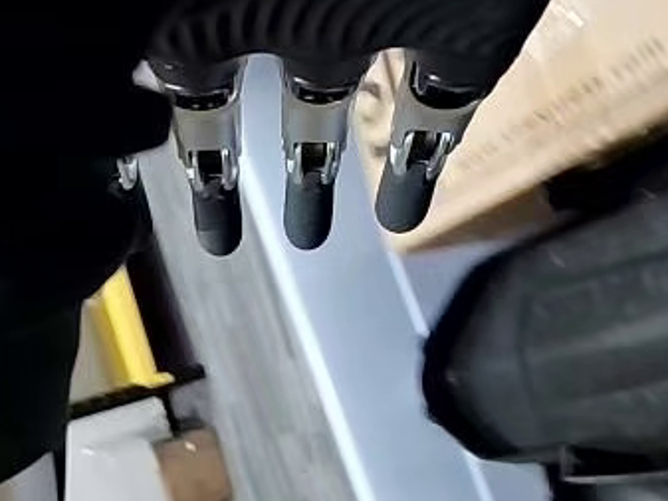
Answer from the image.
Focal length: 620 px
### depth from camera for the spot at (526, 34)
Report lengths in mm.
95 mm

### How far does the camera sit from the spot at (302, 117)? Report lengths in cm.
14.6 cm

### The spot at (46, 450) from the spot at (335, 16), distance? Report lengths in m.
0.062 m

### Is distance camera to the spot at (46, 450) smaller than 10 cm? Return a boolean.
true

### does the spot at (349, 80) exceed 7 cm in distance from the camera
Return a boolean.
true

